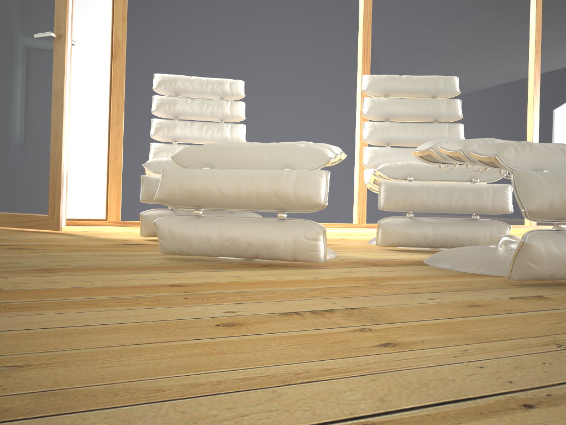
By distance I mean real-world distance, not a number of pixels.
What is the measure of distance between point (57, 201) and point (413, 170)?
1757 millimetres

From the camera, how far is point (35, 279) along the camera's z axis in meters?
1.16

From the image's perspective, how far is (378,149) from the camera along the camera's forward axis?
107 inches

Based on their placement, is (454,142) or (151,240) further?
(151,240)

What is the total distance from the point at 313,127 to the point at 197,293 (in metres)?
2.87

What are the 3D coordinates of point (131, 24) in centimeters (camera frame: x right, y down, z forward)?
(-101, -116, 328)

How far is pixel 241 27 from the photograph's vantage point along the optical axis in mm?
3565

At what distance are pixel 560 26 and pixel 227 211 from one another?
13.9ft

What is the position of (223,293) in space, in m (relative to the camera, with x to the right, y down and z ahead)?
(-0.13, 0.21, 1.06)

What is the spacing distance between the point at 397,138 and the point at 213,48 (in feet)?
5.04

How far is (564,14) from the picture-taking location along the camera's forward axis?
481cm

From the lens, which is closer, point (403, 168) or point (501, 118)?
point (403, 168)

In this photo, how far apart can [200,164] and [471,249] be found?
0.96 metres

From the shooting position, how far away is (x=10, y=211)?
8.67 ft

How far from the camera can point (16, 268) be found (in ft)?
4.34

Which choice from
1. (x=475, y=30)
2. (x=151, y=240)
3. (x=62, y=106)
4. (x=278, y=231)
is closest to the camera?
(x=278, y=231)

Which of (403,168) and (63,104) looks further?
(63,104)

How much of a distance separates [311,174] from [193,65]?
224 cm

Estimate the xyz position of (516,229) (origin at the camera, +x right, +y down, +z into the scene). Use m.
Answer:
(2.10, 0.29, 4.41)

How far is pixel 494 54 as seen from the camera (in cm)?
448

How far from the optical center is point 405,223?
211 cm

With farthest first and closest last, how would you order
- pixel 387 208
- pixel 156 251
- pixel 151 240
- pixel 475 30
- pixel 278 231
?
1. pixel 475 30
2. pixel 151 240
3. pixel 387 208
4. pixel 156 251
5. pixel 278 231

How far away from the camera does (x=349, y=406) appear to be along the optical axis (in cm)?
49
